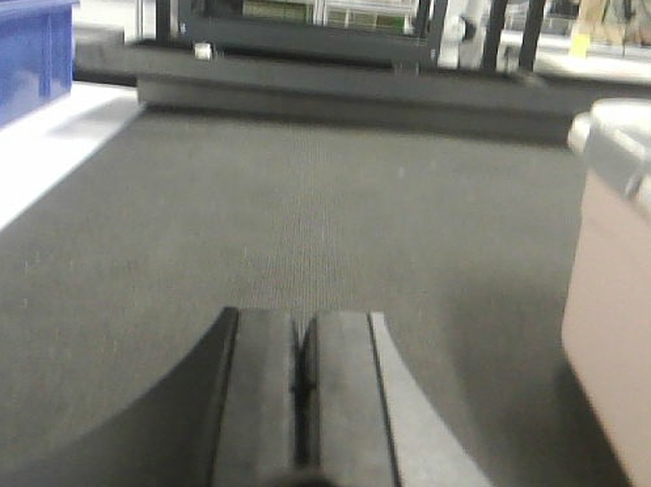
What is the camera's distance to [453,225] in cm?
64.3

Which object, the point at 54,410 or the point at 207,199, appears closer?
the point at 54,410

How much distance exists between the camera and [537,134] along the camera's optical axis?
38.50 inches

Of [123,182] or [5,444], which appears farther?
[123,182]

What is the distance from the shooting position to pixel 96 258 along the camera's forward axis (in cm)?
49.7

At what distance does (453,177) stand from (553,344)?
375 mm

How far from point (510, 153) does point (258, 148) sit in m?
0.352

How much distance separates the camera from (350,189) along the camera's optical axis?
715 millimetres

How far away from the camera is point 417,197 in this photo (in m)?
0.713

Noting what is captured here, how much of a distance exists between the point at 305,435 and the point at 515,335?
39.7cm

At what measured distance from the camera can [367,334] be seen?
0.108 metres

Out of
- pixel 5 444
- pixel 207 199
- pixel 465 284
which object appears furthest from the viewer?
pixel 207 199

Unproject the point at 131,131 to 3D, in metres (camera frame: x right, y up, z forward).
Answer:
(-0.259, 0.150, 0.846)

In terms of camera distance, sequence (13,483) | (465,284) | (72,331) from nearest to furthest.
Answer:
1. (13,483)
2. (72,331)
3. (465,284)

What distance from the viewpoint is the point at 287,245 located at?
55.7 cm

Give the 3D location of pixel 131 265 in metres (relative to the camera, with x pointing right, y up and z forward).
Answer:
(-0.150, -0.017, 0.492)

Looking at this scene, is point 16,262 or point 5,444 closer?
point 5,444

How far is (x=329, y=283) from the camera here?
0.500m

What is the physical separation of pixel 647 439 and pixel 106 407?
25.9 centimetres

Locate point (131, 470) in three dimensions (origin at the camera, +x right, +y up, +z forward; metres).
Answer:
(-0.021, -0.024, 0.069)

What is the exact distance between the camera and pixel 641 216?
312 mm

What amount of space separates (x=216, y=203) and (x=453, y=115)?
0.466 m
